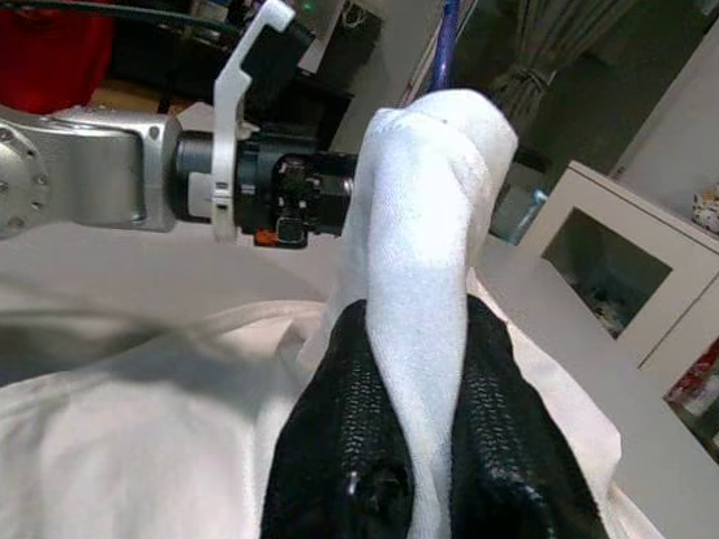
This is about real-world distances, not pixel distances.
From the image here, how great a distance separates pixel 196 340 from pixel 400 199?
320 millimetres

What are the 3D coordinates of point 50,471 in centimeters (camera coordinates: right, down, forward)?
(-14.2, 9.3, 24.3)

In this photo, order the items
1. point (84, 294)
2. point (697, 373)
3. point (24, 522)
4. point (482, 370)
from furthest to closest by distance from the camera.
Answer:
point (697, 373) → point (84, 294) → point (24, 522) → point (482, 370)

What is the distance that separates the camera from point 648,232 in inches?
39.10

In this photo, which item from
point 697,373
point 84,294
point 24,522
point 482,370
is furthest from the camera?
point 697,373

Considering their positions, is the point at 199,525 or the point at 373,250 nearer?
the point at 373,250

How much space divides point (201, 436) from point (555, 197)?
1006mm

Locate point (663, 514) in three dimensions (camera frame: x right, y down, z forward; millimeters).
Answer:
(256, 207, 444)

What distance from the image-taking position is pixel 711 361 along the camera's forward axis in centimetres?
93.9

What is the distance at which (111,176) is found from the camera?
25.3 centimetres

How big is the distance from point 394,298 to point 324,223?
0.675ft

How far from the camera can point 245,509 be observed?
0.873ft

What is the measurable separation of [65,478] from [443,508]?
243 millimetres

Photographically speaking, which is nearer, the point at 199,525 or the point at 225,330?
the point at 199,525

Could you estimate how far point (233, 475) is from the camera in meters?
0.281

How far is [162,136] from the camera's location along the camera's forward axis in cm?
25.6

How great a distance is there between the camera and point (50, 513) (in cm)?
22.8

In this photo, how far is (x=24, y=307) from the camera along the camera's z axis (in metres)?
0.327

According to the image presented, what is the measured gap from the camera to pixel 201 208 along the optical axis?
0.273 metres

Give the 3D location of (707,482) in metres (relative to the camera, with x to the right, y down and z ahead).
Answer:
(0.354, 0.216, 0.535)

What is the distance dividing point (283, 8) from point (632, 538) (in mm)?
406
